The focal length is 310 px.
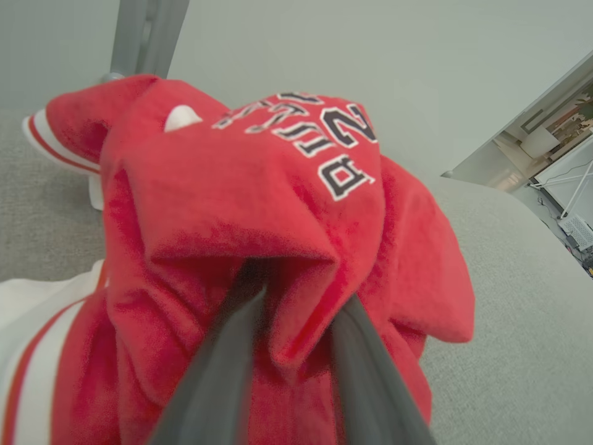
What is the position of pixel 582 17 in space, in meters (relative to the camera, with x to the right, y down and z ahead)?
(0.654, -0.469, 0.679)

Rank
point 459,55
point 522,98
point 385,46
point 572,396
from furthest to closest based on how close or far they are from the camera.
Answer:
point 522,98 → point 459,55 → point 385,46 → point 572,396

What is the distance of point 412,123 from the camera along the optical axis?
2.600ft

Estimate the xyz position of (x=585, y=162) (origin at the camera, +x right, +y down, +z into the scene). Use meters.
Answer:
(2.872, -0.600, 3.043)

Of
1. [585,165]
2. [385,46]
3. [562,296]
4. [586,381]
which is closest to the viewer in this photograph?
[586,381]

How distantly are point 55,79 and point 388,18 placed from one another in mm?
541

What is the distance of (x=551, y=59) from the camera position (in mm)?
770

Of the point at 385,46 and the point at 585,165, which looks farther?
the point at 585,165

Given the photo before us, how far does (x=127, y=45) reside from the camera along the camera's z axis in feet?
1.346

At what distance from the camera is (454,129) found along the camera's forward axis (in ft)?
2.911

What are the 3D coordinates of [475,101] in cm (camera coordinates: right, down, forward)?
(47.2, -32.0, 80.9)

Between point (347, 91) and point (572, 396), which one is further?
point (347, 91)

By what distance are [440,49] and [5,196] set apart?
0.733m

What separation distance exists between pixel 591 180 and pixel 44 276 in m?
4.135

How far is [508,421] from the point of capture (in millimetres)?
213

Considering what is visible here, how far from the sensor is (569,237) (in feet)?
9.262

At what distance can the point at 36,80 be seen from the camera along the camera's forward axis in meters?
0.397

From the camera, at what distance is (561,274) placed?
0.483 m

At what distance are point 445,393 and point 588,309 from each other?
0.417 m

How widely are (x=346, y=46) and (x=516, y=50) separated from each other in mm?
457

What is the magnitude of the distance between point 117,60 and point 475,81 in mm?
771

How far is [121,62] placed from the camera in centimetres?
42.4

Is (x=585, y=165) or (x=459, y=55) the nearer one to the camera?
(x=459, y=55)
